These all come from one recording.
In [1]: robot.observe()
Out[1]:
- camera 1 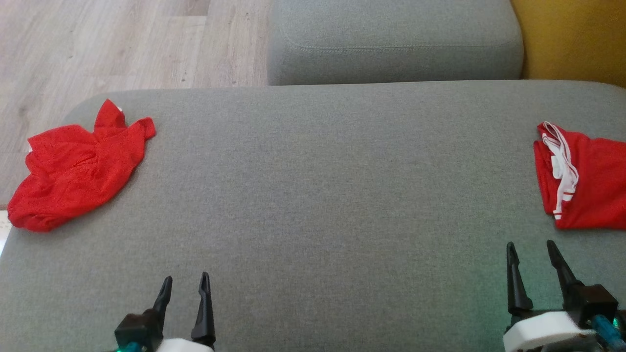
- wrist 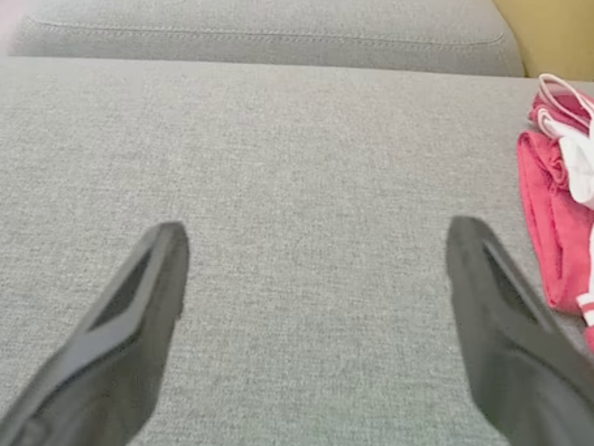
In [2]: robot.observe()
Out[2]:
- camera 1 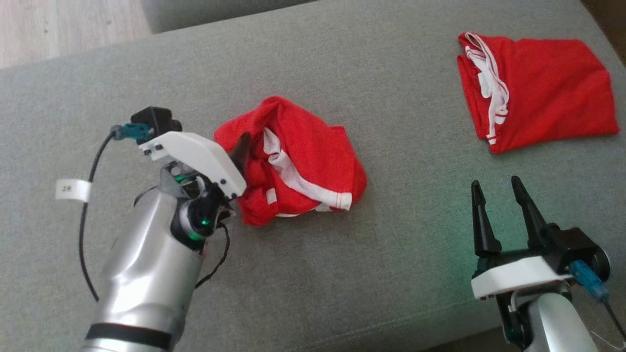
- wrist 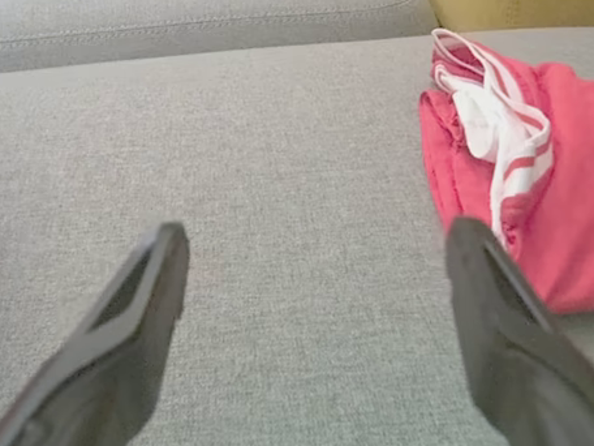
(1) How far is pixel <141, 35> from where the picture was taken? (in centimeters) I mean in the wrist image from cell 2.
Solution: Along the camera's viewing axis, pixel <141, 35> is 63.6 centimetres out.
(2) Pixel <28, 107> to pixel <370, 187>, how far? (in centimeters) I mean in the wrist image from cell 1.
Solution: Pixel <28, 107> and pixel <370, 187> sit about 20.8 centimetres from each other.
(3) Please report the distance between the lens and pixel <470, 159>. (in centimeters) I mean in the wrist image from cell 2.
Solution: The distance between the lens and pixel <470, 159> is 27.9 centimetres.
